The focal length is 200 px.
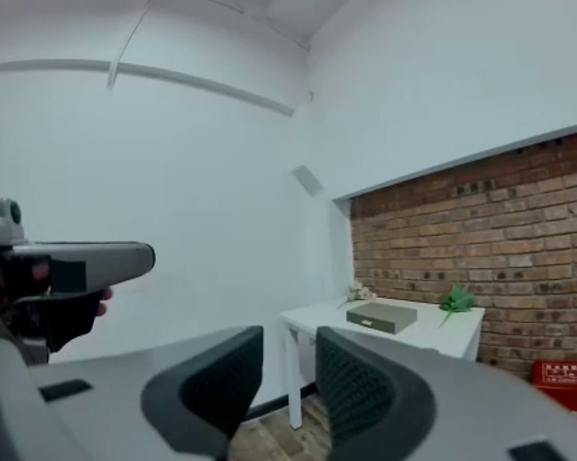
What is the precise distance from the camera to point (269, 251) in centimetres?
120.2

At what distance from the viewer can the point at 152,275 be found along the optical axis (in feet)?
2.766

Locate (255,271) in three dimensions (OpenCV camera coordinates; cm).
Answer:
(-18.7, 23.4, 113.5)

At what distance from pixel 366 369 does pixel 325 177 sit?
1.374 m

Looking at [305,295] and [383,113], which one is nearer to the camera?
[383,113]

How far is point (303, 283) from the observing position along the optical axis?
1301 millimetres

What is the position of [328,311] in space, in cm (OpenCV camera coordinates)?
(20.1, 41.5, 98.5)

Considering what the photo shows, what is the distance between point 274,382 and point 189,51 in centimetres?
220.2

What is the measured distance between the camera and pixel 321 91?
4.677 ft

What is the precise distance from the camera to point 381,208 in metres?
1.186

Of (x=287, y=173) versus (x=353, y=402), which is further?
(x=287, y=173)

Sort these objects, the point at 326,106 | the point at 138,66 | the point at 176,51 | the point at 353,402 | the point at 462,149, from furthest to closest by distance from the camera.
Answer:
the point at 326,106
the point at 176,51
the point at 138,66
the point at 462,149
the point at 353,402

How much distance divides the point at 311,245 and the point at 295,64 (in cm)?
158.3

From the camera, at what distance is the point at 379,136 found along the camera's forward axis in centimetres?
102.0

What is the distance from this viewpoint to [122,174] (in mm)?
816

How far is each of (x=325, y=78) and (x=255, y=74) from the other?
1.827 feet

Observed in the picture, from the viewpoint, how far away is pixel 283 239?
4.163 ft

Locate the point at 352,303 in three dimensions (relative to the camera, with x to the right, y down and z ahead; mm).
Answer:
(359, 415, 1083)

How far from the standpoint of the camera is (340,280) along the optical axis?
1.286m

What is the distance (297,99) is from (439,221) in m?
1.324

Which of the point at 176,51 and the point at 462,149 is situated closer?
the point at 462,149

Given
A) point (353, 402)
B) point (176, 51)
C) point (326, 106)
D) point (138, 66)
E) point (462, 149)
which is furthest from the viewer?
point (326, 106)

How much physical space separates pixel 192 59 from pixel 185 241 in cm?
117.9
